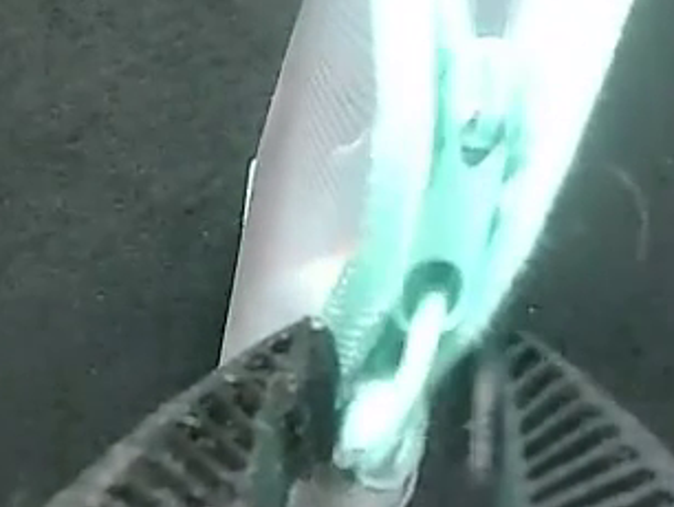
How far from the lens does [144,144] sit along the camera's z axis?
1.037 ft

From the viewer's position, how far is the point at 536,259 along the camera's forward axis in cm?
33.6

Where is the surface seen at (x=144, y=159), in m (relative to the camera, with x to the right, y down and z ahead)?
(-0.059, -0.029, 0.314)

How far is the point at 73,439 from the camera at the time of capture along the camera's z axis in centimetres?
27.6

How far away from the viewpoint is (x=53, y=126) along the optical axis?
1.019 feet

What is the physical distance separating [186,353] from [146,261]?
31 millimetres

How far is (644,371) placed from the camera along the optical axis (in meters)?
0.328

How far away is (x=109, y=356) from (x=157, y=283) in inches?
1.00

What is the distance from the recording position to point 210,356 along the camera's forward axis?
0.964 feet

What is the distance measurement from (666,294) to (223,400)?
0.260 metres

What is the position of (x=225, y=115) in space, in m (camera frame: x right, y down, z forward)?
(-0.036, -0.045, 0.328)

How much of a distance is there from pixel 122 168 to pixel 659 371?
186 millimetres

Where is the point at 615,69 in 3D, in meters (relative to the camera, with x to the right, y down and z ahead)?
(0.109, -0.072, 0.383)

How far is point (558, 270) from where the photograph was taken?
13.24 inches

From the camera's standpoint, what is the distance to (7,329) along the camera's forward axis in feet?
0.930

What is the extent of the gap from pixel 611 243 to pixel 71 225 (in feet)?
0.590

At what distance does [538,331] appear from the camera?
32.4cm
